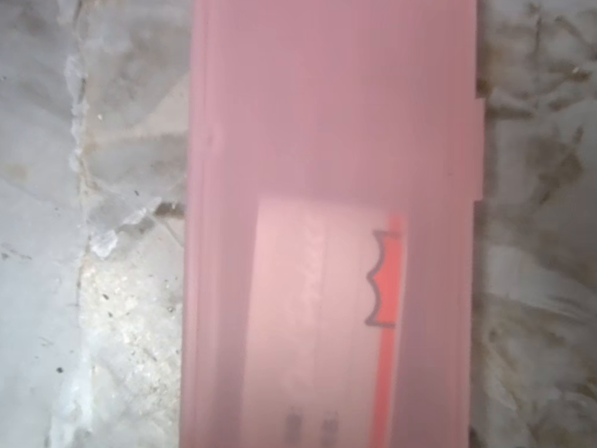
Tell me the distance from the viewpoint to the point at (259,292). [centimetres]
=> Roughly 11.5 cm
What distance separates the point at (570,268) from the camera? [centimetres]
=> Roughly 11.4 cm
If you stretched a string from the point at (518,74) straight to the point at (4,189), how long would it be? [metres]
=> Roughly 0.160 m
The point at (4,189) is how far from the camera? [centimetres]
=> Roughly 12.7 cm
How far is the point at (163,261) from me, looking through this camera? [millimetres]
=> Roughly 122 mm
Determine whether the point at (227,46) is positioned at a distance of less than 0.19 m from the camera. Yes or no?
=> Yes
